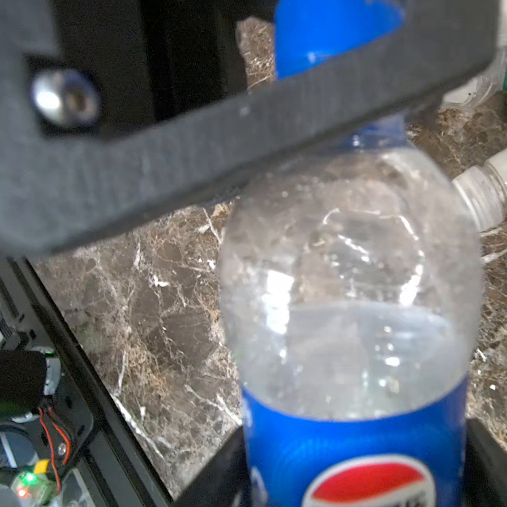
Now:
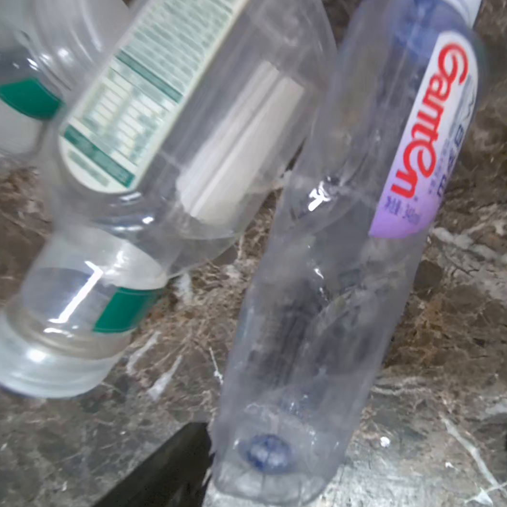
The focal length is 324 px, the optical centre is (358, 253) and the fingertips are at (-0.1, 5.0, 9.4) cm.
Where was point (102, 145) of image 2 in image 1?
out of view
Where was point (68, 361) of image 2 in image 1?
[495, 207]
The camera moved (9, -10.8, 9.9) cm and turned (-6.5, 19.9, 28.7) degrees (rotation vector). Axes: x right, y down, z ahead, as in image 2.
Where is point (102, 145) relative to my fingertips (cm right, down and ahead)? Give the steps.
Match in image 1: out of view, so can't triangulate
Depth by eye ≈ 9.7 cm
Right of the camera = (x - centre x) × depth / focal length = (102 - 358) × 9.7 / 324 = -7.7 cm
Down from the camera = (y - centre y) × depth / focal length = (145 - 253) × 9.7 / 324 = -3.2 cm
From the fingertips = (right, down, depth) - fingertips = (-7.7, -3.2, 9.7) - (-0.1, 5.0, 9.4) = (-7.6, -8.2, 0.3) cm
Between the fingers? no
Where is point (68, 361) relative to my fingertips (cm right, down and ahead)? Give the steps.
Match in image 1: (495, 207)
Lens distortion: small
Corrected for the turn = (495, 207) rotated by (6.5, -19.9, -28.7) degrees = (336, 143)
Parallax in x = 336 - 68 = 268 px
Pixels from centre = 336 - 358 = -22 px
Depth = (focal length × move right - pixels from centre × move ahead) / parallax = (324 × 9 - (-22) × 9.9) / 268 = (2916 - (-217.8)) / 268 = 3133.8 / 268 = 11.7 cm
Right of the camera ≈ -10.5 cm
Down from the camera ≈ 3.7 cm
From the fingertips = (right, down, depth) - fingertips = (-10.5, 3.7, 11.7) - (-0.1, 5.0, 9.4) = (-10.4, -1.3, 2.3) cm
Between the fingers? no
